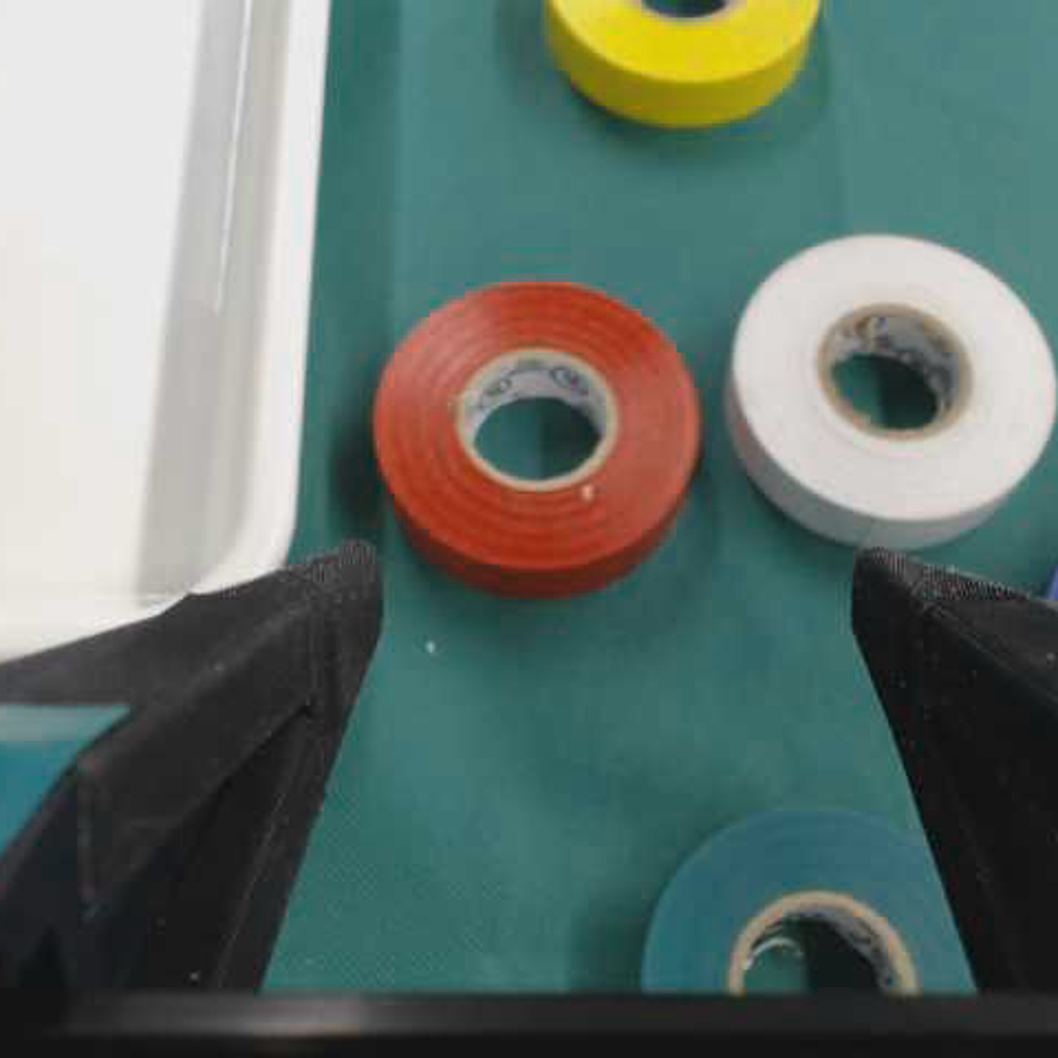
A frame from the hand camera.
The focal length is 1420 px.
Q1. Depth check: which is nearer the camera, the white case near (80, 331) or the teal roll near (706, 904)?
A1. The nearer one is the teal roll.

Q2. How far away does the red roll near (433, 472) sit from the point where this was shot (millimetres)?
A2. Depth: 318 mm.

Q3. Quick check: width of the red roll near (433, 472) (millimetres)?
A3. It measures about 74 mm.

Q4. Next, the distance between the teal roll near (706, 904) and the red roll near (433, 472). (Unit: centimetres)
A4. roughly 11.1 cm

